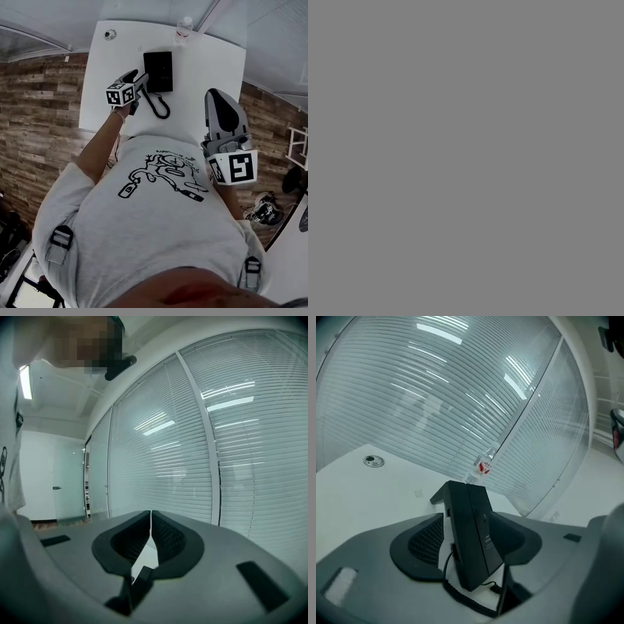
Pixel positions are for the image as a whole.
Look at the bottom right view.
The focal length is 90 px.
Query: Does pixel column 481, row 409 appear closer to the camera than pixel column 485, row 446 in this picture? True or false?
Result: True
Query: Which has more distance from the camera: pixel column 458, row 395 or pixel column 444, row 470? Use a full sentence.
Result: When pixel column 444, row 470 and pixel column 458, row 395 are compared by camera distance, the farther is pixel column 444, row 470.
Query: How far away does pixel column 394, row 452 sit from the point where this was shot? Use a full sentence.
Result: Pixel column 394, row 452 lies at roughly 304 millimeters from the camera.
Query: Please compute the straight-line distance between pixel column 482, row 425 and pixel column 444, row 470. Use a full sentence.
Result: From pixel column 482, row 425 to pixel column 444, row 470 it is 272 millimeters.
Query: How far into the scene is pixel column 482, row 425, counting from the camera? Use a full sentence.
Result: Looking through the camera, pixel column 482, row 425 is about 380 millimeters away.
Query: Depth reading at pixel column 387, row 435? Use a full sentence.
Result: The distance between the lens and pixel column 387, row 435 is 267 millimeters.
